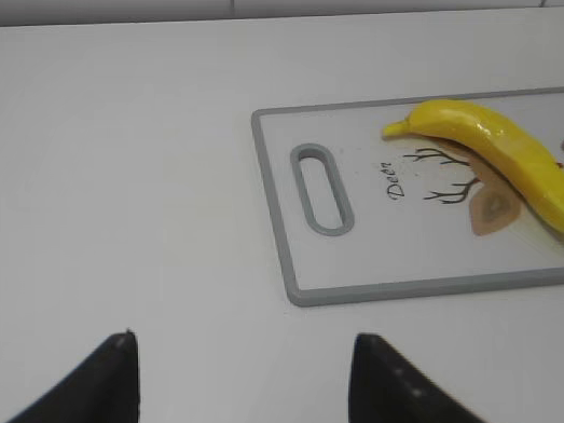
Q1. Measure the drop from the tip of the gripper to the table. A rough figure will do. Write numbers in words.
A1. twenty-two centimetres

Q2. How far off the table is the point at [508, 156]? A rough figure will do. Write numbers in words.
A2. three centimetres

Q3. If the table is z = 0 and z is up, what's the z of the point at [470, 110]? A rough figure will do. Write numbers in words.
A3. four centimetres

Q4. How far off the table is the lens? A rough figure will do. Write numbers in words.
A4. thirty-four centimetres

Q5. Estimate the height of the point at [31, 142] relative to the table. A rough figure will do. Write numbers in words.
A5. zero centimetres

